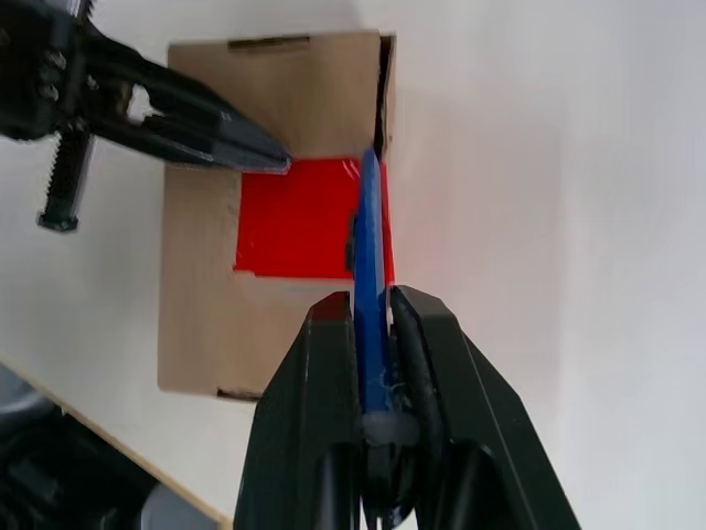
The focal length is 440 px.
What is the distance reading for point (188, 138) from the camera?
0.483 feet

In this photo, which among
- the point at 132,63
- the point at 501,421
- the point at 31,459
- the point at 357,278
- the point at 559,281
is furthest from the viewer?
the point at 31,459

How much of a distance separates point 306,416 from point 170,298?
0.13 m

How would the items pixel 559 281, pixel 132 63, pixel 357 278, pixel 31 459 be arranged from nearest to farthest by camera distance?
pixel 357 278 < pixel 132 63 < pixel 559 281 < pixel 31 459

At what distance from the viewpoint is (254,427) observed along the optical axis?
0.06 metres

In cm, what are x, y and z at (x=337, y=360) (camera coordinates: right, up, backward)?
(-0.2, -1.5, -6.7)

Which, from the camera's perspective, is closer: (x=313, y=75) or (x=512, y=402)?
(x=512, y=402)

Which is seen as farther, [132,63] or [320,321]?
[132,63]

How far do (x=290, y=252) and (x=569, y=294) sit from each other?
0.458ft

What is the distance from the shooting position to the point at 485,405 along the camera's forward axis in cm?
6.0

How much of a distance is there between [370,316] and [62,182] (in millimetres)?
147

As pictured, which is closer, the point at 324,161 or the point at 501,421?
the point at 501,421

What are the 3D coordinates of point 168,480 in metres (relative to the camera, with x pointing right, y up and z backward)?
(-0.099, -0.120, -0.235)

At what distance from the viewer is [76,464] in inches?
13.69

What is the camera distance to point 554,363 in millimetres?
210

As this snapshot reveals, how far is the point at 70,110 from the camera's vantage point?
0.464 feet

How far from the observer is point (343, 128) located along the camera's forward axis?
15.6cm

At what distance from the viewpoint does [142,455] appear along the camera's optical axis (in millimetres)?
246

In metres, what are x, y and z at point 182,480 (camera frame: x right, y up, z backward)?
(-0.096, -0.126, -0.247)

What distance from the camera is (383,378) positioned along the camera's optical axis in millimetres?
70

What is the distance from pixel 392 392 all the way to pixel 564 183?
0.598 feet

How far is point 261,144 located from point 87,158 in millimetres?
74
